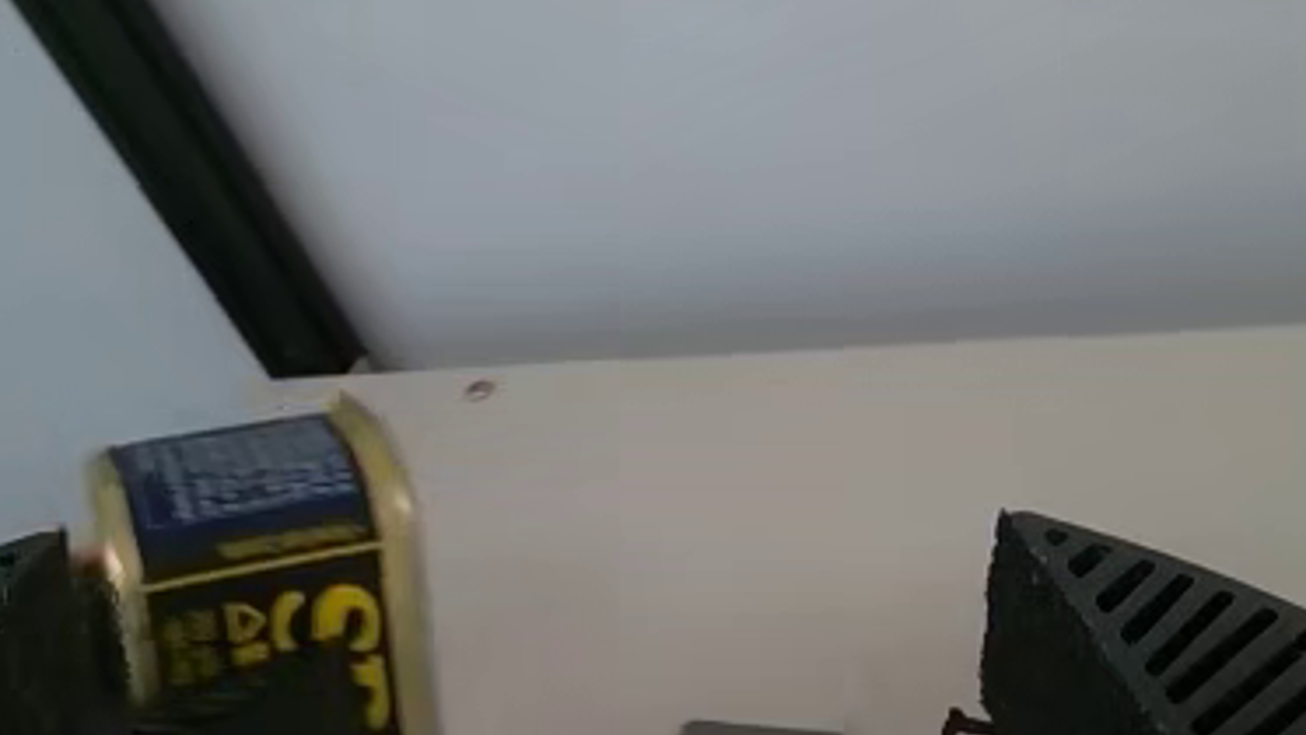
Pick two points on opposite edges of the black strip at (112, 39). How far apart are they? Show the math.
Actual span ≈ 5.3 cm
Edge pixels: (65, 72), (154, 11)
Span in pixels = √((154 − 65)² + (72 − 11)²) = 108 px
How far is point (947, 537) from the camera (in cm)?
49.7
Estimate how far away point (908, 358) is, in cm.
58.1
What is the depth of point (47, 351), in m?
0.90
